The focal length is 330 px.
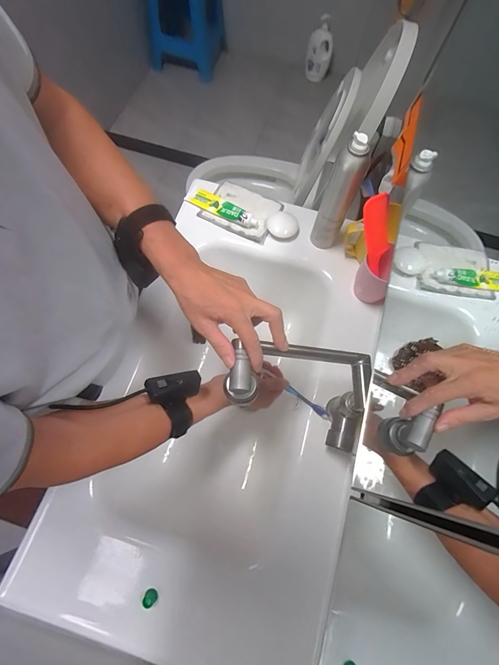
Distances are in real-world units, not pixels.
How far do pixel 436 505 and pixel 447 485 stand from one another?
30 millimetres

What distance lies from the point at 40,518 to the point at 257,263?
0.572 meters

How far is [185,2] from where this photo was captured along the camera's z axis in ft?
5.347

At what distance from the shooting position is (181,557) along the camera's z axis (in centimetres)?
49.3

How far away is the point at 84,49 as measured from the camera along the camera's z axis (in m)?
1.636

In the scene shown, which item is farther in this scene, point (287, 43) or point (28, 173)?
point (287, 43)

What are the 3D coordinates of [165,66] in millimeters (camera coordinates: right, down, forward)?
(-459, -1450, 1800)

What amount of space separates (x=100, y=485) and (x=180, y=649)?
0.247 metres

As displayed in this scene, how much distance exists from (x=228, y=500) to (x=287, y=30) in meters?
2.260

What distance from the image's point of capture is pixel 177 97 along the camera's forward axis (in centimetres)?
179.1

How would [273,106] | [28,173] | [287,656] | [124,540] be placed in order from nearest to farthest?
[28,173], [287,656], [124,540], [273,106]

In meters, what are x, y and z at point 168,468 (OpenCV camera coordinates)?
(-0.148, 0.250, 0.605)

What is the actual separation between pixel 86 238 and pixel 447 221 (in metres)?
1.205

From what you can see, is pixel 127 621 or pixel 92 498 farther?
pixel 92 498

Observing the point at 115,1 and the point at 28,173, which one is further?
the point at 115,1

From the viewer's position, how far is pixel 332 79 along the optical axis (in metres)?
1.699

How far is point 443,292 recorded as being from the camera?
65.2 centimetres

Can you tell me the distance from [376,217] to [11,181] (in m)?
0.473

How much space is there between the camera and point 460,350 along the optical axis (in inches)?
15.85

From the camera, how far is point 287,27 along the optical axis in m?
1.764

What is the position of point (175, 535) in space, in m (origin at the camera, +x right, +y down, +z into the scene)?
(-0.114, 0.313, 0.510)

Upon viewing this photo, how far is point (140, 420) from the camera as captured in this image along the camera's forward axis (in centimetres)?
41.6

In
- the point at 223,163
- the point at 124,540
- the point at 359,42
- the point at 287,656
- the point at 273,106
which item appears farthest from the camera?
the point at 273,106
